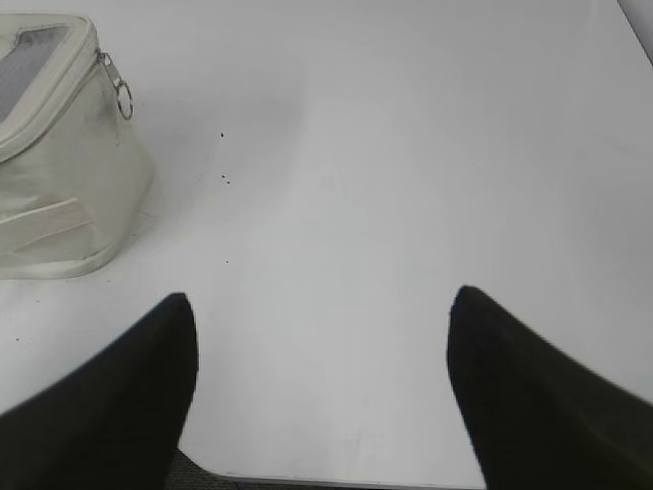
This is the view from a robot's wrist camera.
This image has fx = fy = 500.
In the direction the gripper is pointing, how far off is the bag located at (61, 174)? The bag located at (61, 174) is 216 millimetres ahead.
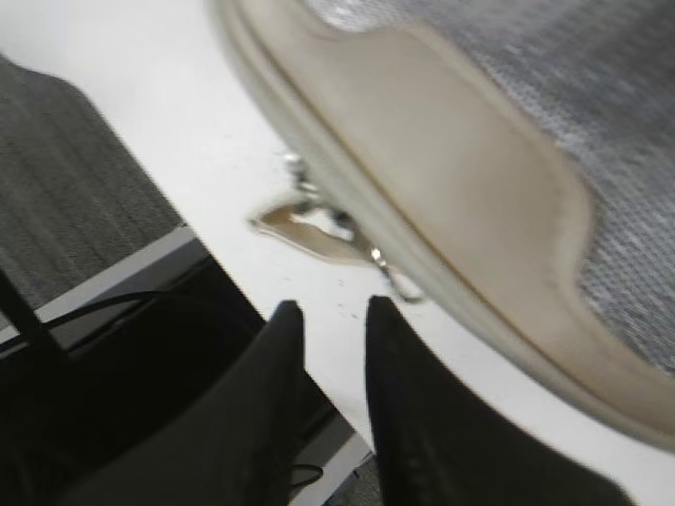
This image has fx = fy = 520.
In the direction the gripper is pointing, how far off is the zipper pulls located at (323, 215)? The zipper pulls located at (323, 215) is 127 millimetres ahead.
